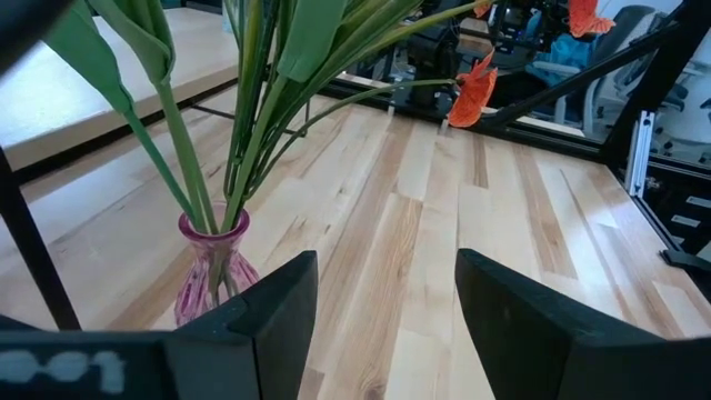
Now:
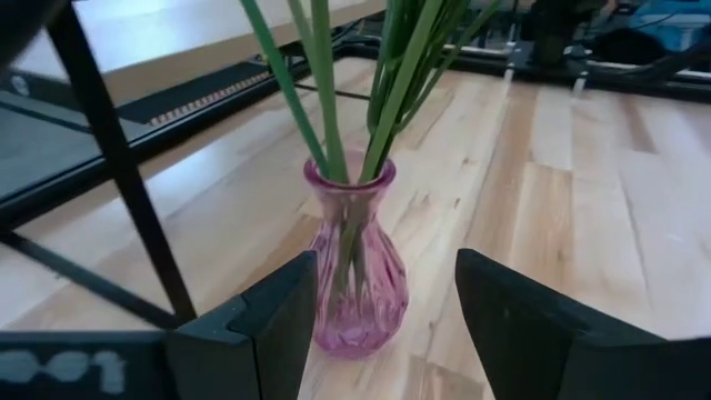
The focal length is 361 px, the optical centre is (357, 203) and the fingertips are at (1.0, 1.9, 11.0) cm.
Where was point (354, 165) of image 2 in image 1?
[219, 217]
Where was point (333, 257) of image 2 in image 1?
[205, 284]
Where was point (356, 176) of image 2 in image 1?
[219, 226]
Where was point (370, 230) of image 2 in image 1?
[236, 263]
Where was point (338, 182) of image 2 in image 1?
[203, 233]
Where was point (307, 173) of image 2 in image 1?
[180, 226]
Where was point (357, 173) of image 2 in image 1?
[220, 224]
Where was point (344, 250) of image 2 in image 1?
[213, 279]
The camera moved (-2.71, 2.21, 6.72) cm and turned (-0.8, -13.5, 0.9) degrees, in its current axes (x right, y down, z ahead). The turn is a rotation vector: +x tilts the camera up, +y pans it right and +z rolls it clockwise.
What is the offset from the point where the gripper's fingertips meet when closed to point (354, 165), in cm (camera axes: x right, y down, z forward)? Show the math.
In image 1: (219, 217)
Lens distortion: small
With the camera's turn undone = (219, 217) rotated by (0.8, 13.5, -0.9) degrees = (310, 213)
Disparity in y = 213 - 165 = 48 px
Pixels from centre = 213 - 203 = 10 px
Depth = (focal length * move down - pixels from centre * move ahead) / disparity = (361 * 2.21 - 10 * 6.72) / 48 = (797.81 - 67.2) / 48 = 730.61 / 48 = 15.2 cm
Right of the camera = (x - centre x) * depth / focal length = (354 - 357) * 15.2 / 361 = -0.1 cm
Down from the camera = (y - centre y) * depth / focal length = (165 - 203) * 15.2 / 361 = -1.6 cm
Offset = (right, down, depth) - fingertips = (-0.1, -1.6, 15.2) - (1.0, 1.9, 11.0) = (-1.1, -3.5, 4.2) cm
Is that point where the fingertips would close? no
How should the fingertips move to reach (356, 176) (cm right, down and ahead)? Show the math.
In image 1: (219, 226)
Lens distortion: small
With the camera's turn undone = (219, 226) rotated by (0.8, 13.5, -0.9) degrees = (310, 221)
Disparity in x = 310 - 356 = -46 px
Pixels from centre = 310 - 357 = -47 px
Depth = (focal length * move right - pixels from centre * move ahead) / disparity = (361 * (-2.71) - (-47) * 6.72) / (-46) = (-978.31 - (-315.84)) / (-46) = -662.47 / (-46) = 14.4 cm
Right of the camera = (x - centre x) * depth / focal length = (356 - 357) * 14.4 / 361 = 0.0 cm
Down from the camera = (y - centre y) * depth / focal length = (176 - 203) * 14.4 / 361 = -1.1 cm
Offset = (right, down, depth) - fingertips = (0.0, -1.1, 14.4) - (1.0, 1.9, 11.0) = (-1.0, -3.0, 3.4) cm
Is that point where the fingertips would close? no
